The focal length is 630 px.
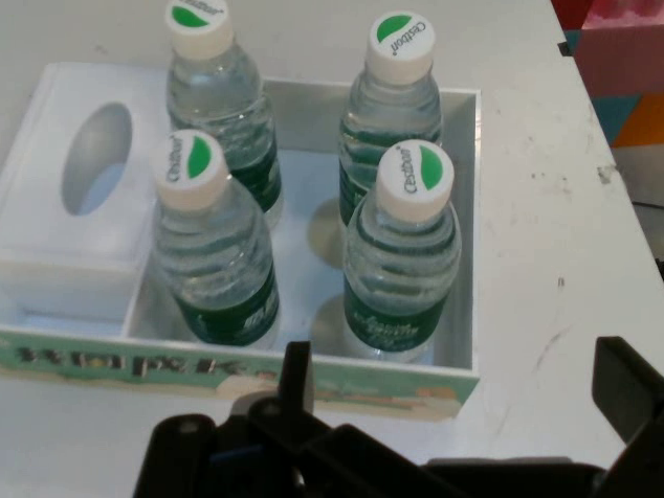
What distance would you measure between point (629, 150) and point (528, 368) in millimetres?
900

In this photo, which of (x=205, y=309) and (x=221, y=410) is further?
(x=221, y=410)

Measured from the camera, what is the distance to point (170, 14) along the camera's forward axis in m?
0.308

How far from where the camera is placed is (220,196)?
0.277 metres

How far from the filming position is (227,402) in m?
0.414

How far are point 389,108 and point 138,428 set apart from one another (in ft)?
0.834

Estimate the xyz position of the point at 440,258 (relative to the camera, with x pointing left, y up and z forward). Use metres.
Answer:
(-0.051, -0.005, 0.298)

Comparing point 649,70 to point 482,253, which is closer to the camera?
point 482,253

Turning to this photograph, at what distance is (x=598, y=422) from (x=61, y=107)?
1.334ft

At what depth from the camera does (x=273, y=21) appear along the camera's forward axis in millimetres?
572

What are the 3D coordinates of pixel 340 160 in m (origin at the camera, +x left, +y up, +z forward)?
(-0.005, 0.053, 0.376)

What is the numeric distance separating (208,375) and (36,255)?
0.124 meters

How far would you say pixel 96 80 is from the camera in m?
0.445

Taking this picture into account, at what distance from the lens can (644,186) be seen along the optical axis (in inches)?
44.78

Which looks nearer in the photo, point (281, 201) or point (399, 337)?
point (399, 337)

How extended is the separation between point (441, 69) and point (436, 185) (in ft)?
1.016

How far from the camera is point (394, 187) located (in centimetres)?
26.0

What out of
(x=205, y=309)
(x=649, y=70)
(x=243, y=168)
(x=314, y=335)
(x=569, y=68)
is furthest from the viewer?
(x=649, y=70)

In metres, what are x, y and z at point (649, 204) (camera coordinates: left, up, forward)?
(-0.557, 0.078, 1.120)

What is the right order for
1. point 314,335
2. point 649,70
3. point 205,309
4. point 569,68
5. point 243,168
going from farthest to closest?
point 649,70, point 569,68, point 314,335, point 243,168, point 205,309

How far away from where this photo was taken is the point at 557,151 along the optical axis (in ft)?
1.623

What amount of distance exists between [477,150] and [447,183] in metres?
0.153

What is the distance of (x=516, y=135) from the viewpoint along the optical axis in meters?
0.503
